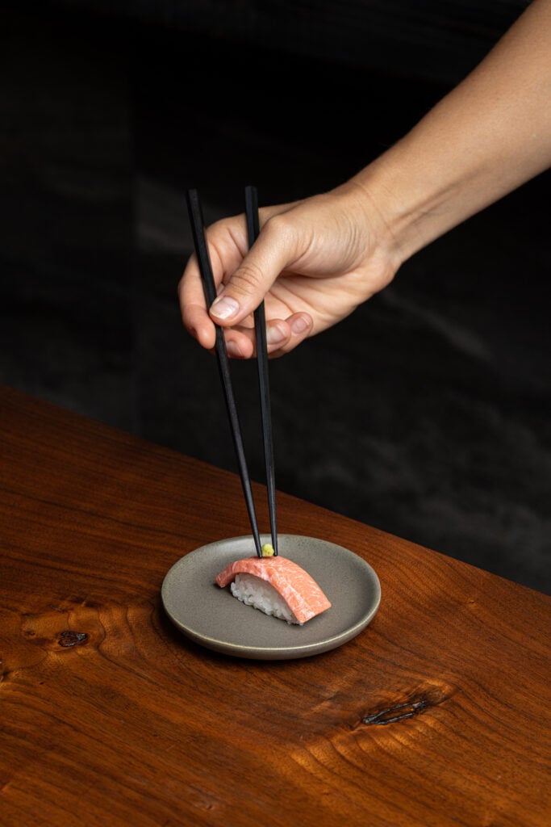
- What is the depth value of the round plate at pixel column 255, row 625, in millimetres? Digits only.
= 918
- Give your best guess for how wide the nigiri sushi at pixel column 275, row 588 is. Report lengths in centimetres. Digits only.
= 3.5
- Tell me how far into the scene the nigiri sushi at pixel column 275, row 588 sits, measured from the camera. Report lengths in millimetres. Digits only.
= 910
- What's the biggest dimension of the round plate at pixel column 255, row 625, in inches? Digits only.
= 5.0
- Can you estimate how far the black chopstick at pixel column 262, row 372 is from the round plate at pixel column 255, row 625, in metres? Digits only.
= 0.177
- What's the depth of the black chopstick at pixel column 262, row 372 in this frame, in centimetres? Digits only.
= 101.5
